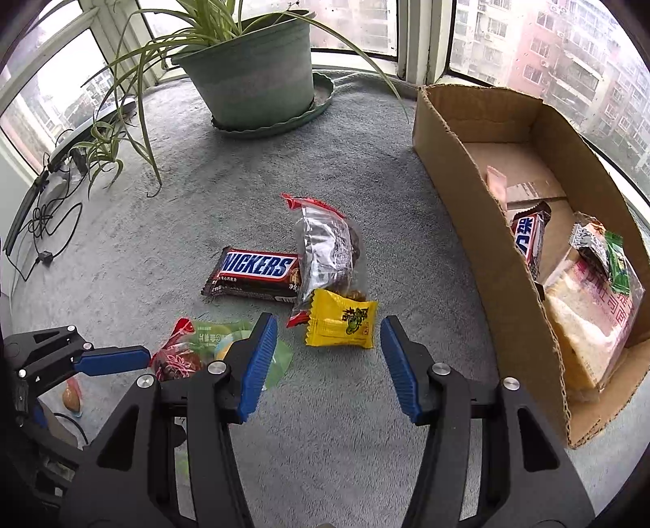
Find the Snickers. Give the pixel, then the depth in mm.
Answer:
[255,272], 148 mm

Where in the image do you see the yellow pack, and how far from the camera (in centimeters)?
(341,325), 12.2 centimeters

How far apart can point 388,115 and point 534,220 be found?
0.18 metres

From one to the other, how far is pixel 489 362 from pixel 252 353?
0.14m

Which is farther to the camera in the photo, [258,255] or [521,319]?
[258,255]

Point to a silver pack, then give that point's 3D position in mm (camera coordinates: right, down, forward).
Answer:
(327,252), at (0, -2, 130)

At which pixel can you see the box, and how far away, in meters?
(487,195), 0.105 meters

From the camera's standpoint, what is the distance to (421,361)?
80 millimetres

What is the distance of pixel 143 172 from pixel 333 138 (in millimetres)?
252

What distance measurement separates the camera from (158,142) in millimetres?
284

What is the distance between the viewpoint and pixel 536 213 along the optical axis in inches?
4.84

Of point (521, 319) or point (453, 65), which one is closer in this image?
point (521, 319)

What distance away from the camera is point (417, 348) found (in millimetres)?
88

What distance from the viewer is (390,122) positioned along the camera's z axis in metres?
0.23

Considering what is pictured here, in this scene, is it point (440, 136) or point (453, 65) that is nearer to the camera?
point (440, 136)

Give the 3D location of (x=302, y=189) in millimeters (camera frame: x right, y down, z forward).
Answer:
(-19, -55, 198)

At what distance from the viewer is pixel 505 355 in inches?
4.35

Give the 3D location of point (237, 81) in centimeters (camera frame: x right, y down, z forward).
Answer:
(-8.0, -15.7, 17.3)

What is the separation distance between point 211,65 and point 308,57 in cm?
10.3

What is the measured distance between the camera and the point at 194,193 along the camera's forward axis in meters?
0.22

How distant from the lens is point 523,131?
18.2 centimetres
